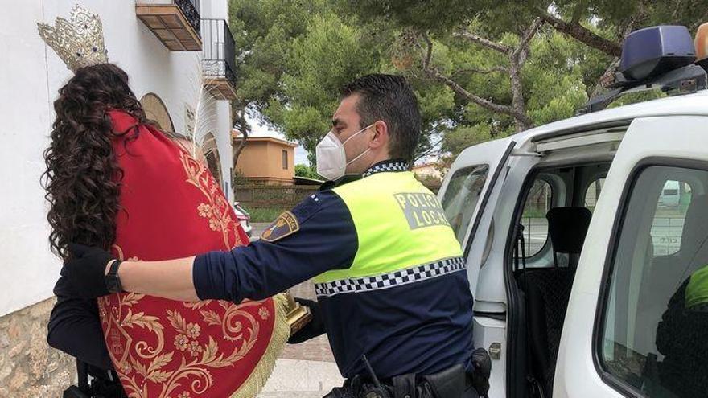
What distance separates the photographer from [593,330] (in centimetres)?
144

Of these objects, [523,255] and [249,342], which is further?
[523,255]

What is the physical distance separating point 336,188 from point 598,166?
1.84 meters

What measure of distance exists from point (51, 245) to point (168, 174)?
47 centimetres

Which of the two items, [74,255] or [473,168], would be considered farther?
[473,168]

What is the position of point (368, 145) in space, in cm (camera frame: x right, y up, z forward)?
(5, 18, 175)

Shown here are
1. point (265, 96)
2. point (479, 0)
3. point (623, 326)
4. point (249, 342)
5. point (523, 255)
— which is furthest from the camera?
point (265, 96)

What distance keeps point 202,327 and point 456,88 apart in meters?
11.7

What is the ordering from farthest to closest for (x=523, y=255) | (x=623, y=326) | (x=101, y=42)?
(x=523, y=255), (x=101, y=42), (x=623, y=326)

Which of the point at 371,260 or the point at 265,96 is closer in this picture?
the point at 371,260

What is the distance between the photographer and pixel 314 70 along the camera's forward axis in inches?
712

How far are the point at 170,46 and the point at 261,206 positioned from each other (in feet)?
57.3

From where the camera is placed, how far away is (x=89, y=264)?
1401mm

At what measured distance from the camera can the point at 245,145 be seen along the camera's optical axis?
2917 cm

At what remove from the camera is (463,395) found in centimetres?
168

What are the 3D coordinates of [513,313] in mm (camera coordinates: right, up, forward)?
(639, -457, 2123)

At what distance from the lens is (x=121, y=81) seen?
163 centimetres

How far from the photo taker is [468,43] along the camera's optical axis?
1444cm

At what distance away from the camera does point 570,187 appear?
3.03 m

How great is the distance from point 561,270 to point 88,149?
235 cm

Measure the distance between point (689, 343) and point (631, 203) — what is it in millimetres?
365

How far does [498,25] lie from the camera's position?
242 inches

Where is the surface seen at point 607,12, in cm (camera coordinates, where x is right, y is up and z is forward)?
(301, 221, 629)
